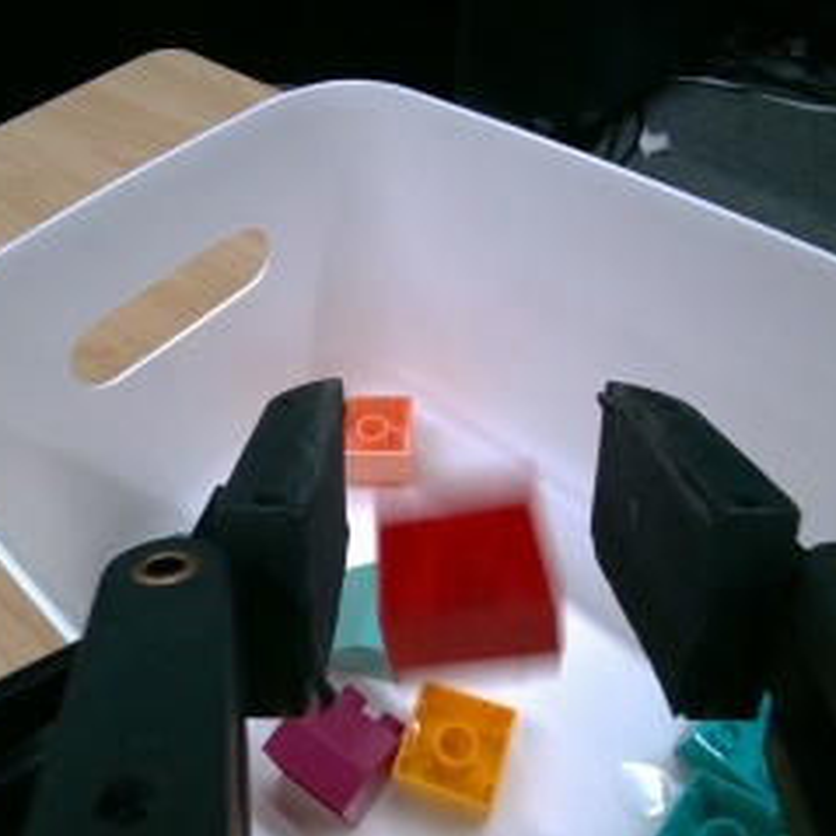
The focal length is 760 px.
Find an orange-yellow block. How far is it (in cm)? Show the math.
Pixel: (456, 736)
Edge pixels: (403, 733), (503, 766)
Span in pixels = sqrt((503 - 403)^2 + (766 - 733)^2) = 105 px
Physical span ≈ 3.3 cm
Depth = focal length * physical span / span in pixels = 760 * 3.3 / 105 = 23.9 cm
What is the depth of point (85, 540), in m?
0.255
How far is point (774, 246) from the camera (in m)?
0.198
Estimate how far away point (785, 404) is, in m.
0.221
